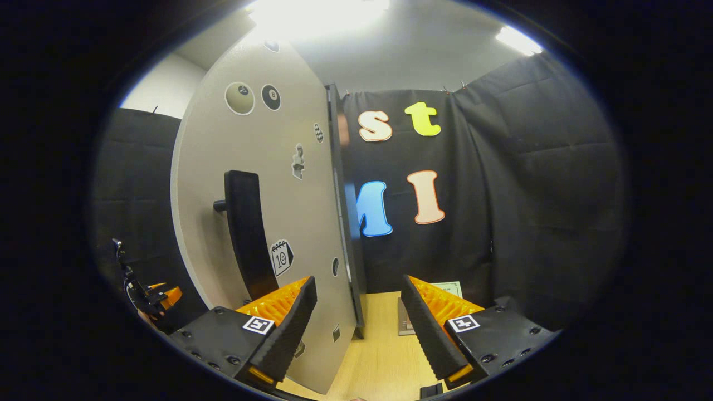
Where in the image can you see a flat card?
[446, 288]

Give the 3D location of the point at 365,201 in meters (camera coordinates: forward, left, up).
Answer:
(0.828, -0.039, 0.018)

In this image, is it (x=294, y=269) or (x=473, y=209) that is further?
(x=473, y=209)

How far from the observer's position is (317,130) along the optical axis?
12.64 inches

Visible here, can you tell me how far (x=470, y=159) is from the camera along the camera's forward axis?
28.94 inches

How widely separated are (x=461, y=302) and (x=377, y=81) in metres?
1.33

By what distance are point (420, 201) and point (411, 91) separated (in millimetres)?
806

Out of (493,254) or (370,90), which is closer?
(493,254)

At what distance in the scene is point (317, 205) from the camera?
29.9cm

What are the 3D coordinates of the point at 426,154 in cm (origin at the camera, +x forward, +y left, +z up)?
(81.7, -35.2, 28.8)

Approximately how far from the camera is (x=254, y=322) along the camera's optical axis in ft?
0.20

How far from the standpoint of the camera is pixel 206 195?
10.5cm

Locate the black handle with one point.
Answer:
[245, 234]

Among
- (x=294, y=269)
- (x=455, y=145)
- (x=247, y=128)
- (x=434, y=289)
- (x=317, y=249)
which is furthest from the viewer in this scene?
(x=455, y=145)

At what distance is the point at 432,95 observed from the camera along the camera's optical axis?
0.84 meters

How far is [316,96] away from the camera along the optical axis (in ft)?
1.06

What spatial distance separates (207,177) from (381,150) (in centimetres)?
83.1

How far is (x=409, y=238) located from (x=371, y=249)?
0.615ft

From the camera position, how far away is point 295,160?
24.2 cm
